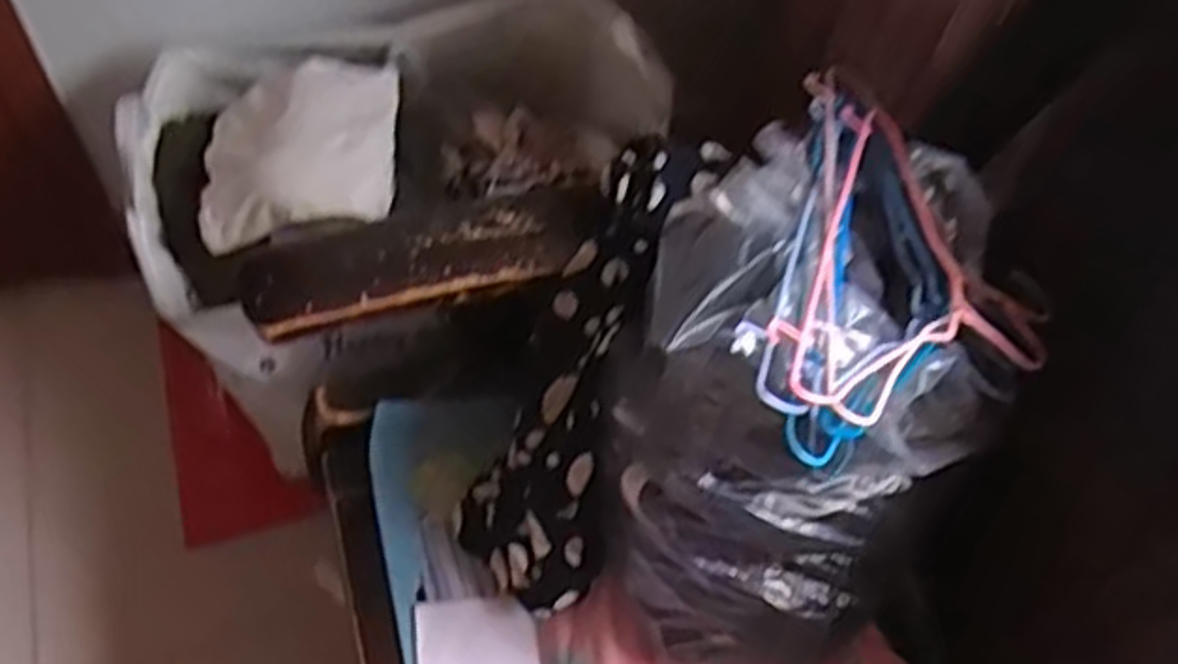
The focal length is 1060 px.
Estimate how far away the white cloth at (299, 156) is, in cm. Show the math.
Opposite edges: (204, 154), (394, 154)
Real span ≈ 18.7 cm
Span in the image = 394 − 204 = 190 px
Depth = focal length × real span ÷ span in the image = 1060 × 18.7 ÷ 190 = 104.3 cm
